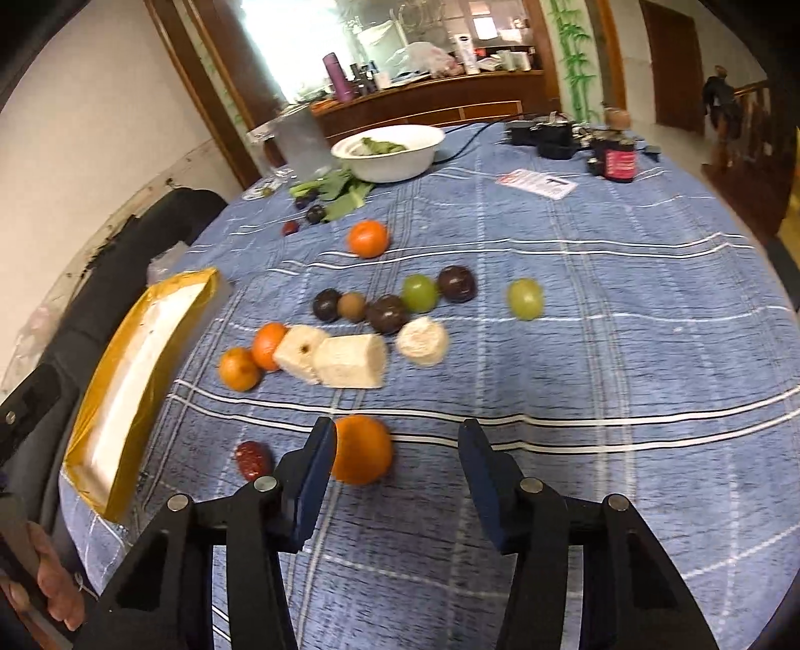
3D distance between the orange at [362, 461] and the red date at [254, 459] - 3 in.
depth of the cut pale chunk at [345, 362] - 7 in.
